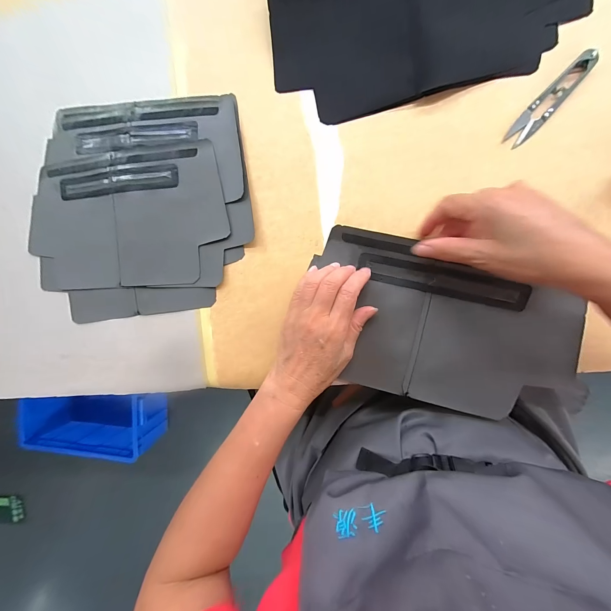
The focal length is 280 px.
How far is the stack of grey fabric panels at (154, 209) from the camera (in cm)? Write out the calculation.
Endpoints: (141, 101), (141, 314)
Real size ≈ 27.5 cm
Size in pixels = 314 - 101 = 213 px
Depth = focal length × real size / size in pixels = 280 × 27.5 / 213 = 36.2 cm
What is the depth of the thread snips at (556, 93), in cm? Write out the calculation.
Endpoints: (592, 48), (504, 142)
Real size ≈ 12.9 cm
Size in pixels = √((592 - 504)² + (142 - 48)²) = 129 px
Depth = focal length × real size / size in pixels = 280 × 12.9 / 129 = 28.0 cm
